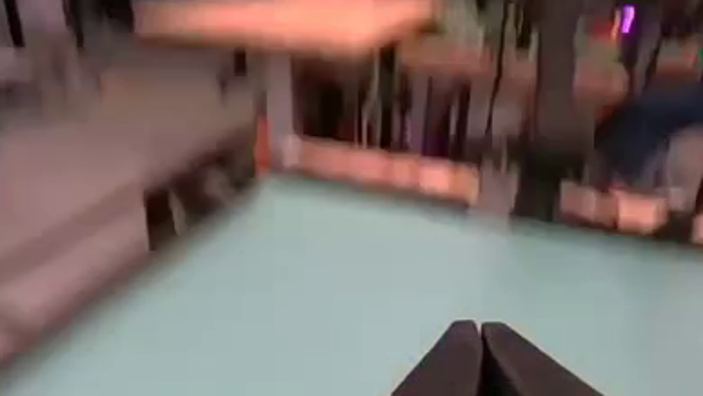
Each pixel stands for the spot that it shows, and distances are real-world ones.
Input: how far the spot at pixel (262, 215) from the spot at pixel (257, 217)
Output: Roughly 0.010 meters.
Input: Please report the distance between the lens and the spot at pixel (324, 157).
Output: Roughly 0.937 meters.
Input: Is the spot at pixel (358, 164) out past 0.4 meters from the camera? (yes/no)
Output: Yes.
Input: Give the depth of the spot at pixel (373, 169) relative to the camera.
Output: Roughly 0.894 meters.
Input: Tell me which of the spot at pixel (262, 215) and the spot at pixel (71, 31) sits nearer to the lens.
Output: The spot at pixel (262, 215).
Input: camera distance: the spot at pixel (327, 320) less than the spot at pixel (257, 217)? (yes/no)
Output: Yes.
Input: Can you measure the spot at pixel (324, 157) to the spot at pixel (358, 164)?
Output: Roughly 0.057 meters.
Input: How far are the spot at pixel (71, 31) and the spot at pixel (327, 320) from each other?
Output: Roughly 4.111 meters.
